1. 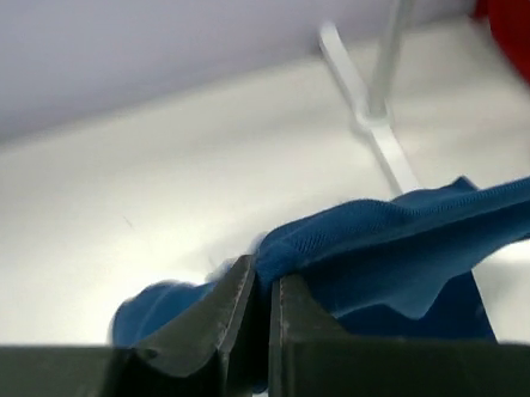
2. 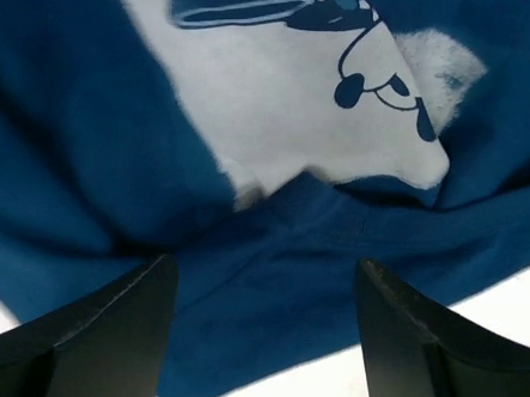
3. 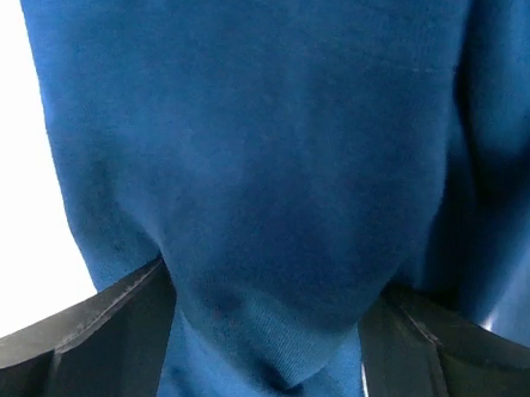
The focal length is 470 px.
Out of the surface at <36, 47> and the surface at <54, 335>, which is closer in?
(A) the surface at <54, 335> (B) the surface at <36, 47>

A

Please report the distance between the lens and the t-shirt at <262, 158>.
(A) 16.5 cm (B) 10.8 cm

B

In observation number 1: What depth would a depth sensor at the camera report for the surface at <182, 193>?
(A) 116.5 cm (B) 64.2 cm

B

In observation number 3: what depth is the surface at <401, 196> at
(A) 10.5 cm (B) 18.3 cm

A

